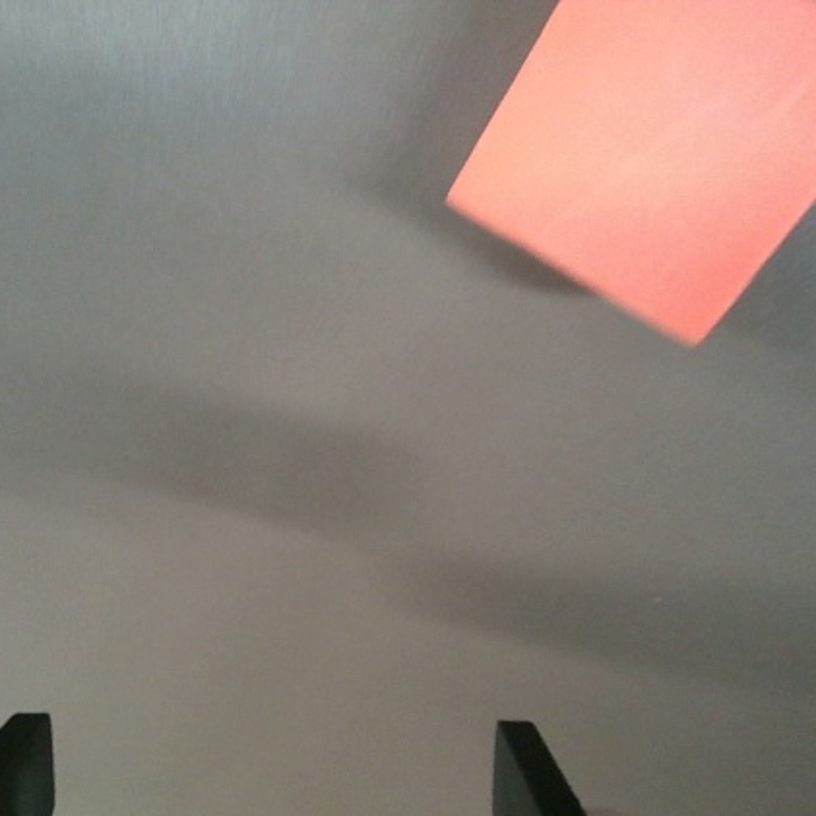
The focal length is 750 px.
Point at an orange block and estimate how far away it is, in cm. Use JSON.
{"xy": [661, 140], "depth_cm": 14.5}
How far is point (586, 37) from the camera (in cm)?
14.1
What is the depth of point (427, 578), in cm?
26.3
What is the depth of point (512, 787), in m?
0.135
